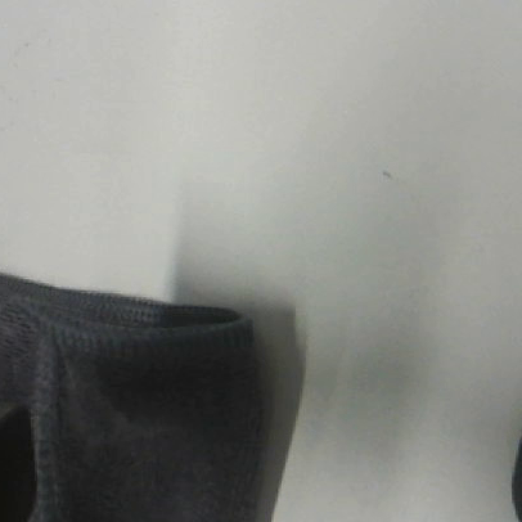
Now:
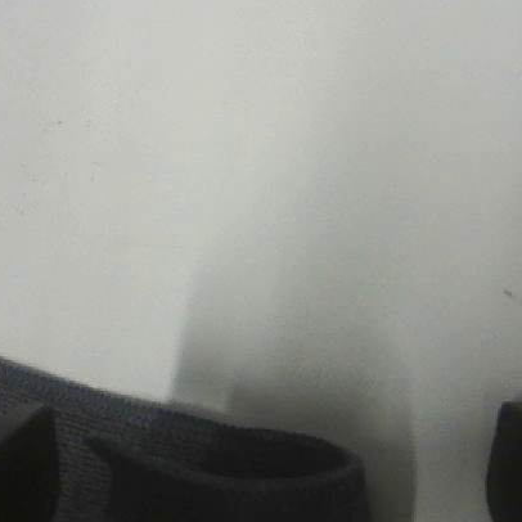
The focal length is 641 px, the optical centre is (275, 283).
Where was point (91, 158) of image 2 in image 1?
[52, 75]
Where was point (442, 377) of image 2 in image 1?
[333, 254]
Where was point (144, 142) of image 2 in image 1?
[92, 56]
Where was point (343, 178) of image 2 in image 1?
[252, 77]
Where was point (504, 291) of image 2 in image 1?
[384, 172]
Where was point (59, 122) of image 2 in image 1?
[26, 45]
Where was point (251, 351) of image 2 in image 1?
[182, 240]
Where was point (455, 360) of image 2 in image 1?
[344, 238]
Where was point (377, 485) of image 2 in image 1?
[282, 350]
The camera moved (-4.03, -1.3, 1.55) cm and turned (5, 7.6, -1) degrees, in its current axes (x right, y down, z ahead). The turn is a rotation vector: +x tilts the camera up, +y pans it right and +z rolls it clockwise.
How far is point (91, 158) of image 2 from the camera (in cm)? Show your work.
In image 1: (52, 75)
Lens distortion: small
With the camera's turn undone = (52, 75) rotated by (-5, -7.6, 1) degrees = (-38, 121)
Shift in x = -38 − 91 = -129 px
Pixels from centre = -38 − 275 = -313 px
Depth = (focal length × move right − pixels from centre × move ahead) ÷ shift = (641 × (-4.03) − (-313) × 1.55) ÷ (-129) = (-2583.23 − (-485.15)) ÷ (-129) = -2098.08 ÷ (-129) = 16.3 cm
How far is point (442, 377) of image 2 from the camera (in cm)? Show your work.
In image 1: (333, 254)
Lens distortion: small
With the camera's turn undone = (333, 254) rotated by (-5, -7.6, 1) degrees = (248, 310)
Shift in x = 248 − 442 = -194 px
Pixels from centre = 248 − 275 = -27 px
Depth = (focal length × move right − pixels from centre × move ahead) ÷ shift = (641 × (-4.03) − (-27) × 1.55) ÷ (-194) = (-2583.23 − (-41.85)) ÷ (-194) = -2541.38 ÷ (-194) = 13.1 cm
